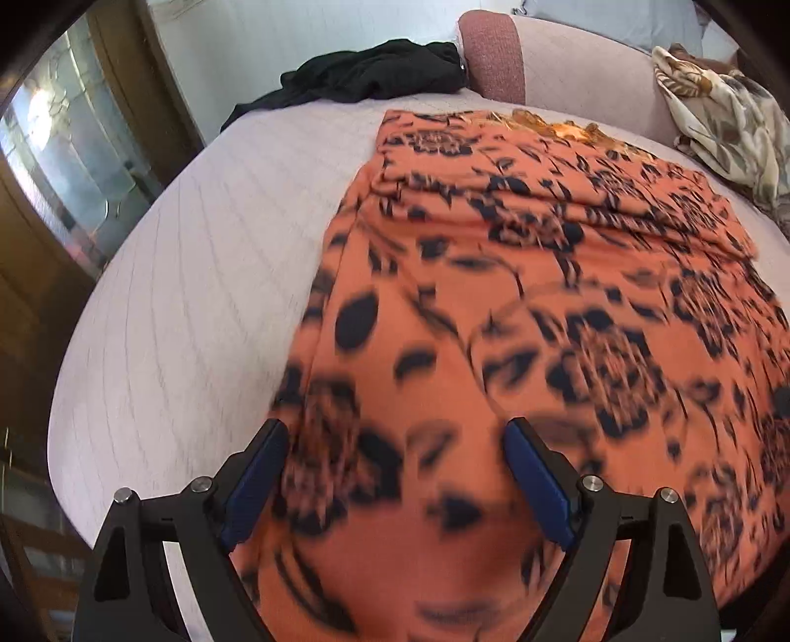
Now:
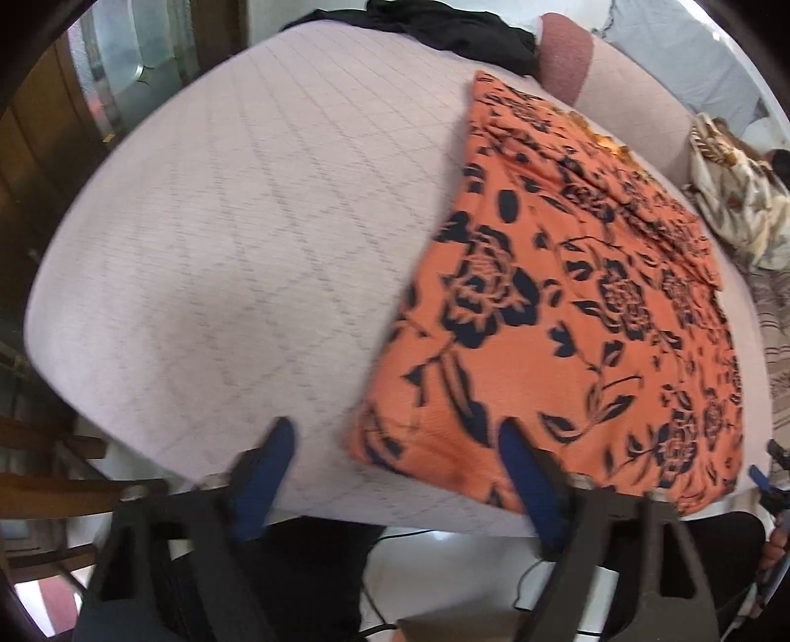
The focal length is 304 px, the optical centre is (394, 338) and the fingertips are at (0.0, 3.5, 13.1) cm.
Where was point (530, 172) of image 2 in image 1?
[437, 227]
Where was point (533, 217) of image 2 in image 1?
[423, 310]
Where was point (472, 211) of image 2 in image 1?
[304, 359]
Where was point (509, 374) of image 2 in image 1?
[366, 568]
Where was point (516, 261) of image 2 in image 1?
[362, 419]
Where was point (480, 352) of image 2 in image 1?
[325, 547]
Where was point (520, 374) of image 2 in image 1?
[381, 567]
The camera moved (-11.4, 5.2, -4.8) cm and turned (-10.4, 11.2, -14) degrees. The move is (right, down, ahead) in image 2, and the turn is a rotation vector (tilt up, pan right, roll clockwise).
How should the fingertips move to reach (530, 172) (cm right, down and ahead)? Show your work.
In image 1: (437, 227)
Lens distortion: too large to triangulate
Estimated depth: about 21.4 cm
Right of the camera: about 11.8 cm
Down from the camera: about -14.3 cm
Offset = (right, down, depth) - fingertips = (11.8, -14.3, 21.4) - (0.0, 3.5, 13.1) = (11.8, -17.8, 8.3) cm
Is that point where the fingertips would close? no
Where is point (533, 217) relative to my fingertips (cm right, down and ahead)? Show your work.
In image 1: (423, 310)
Lens distortion: too large to triangulate
Estimated depth: about 18.7 cm
Right of the camera: about 9.9 cm
Down from the camera: about -8.6 cm
Offset = (right, down, depth) - fingertips = (9.9, -8.6, 18.7) - (0.0, 3.5, 13.1) = (9.9, -12.1, 5.6) cm
Is that point where the fingertips would close? no
